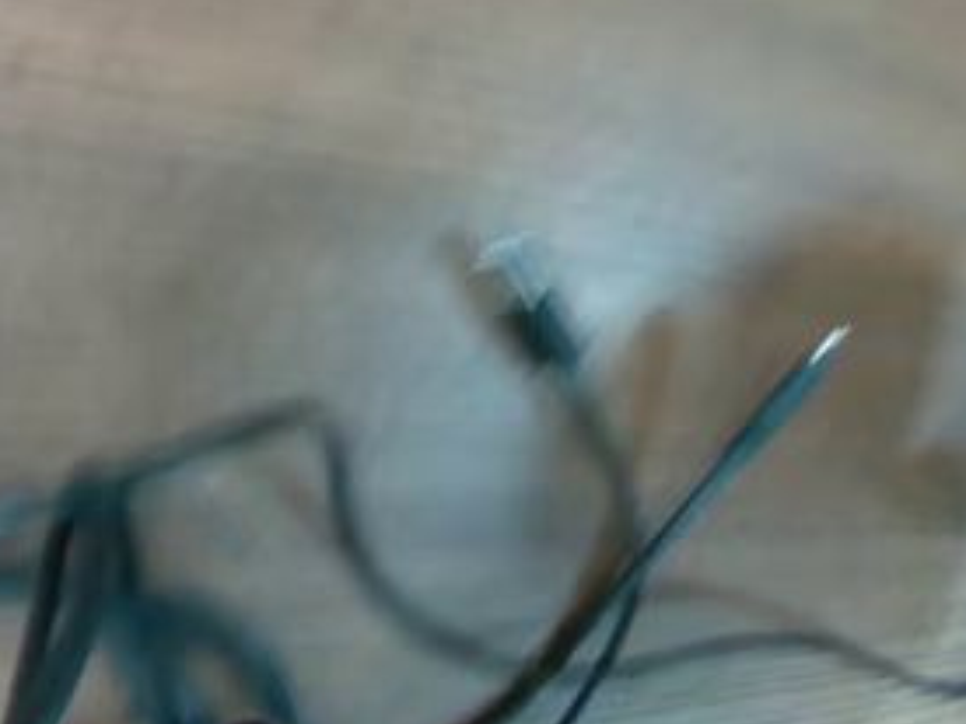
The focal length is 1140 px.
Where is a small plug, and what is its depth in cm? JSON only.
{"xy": [512, 274], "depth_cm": 25.0}
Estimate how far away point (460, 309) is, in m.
0.243
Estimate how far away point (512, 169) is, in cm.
24.7
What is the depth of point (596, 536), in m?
0.275
